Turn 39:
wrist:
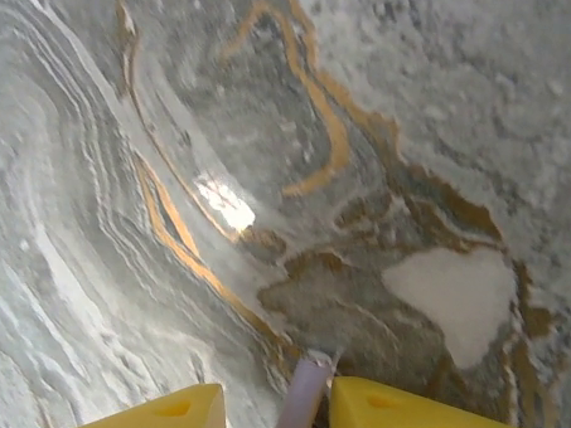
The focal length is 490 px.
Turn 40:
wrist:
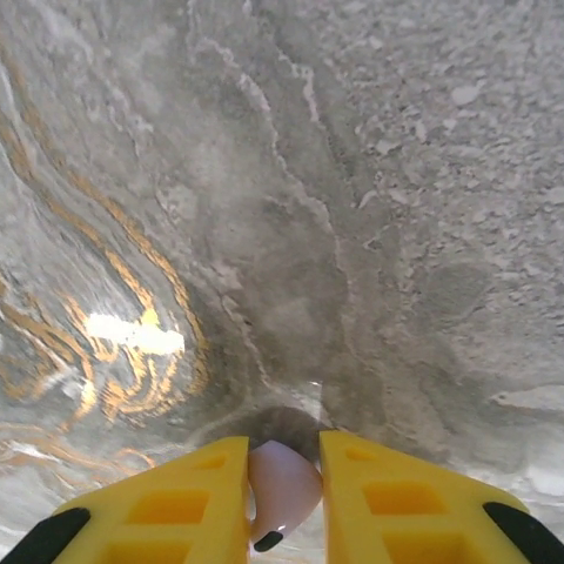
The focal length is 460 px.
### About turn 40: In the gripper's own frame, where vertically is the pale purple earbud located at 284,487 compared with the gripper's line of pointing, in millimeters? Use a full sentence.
Viewed through the wrist-mounted camera, the pale purple earbud located at 284,487 is displaced vertically from the gripper's boresight by 1 millimetre down.

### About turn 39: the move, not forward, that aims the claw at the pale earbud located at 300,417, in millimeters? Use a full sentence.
Depth aside, aligning with the pale earbud located at 300,417 needs a move of 4 millimetres right and 1 millimetre down.

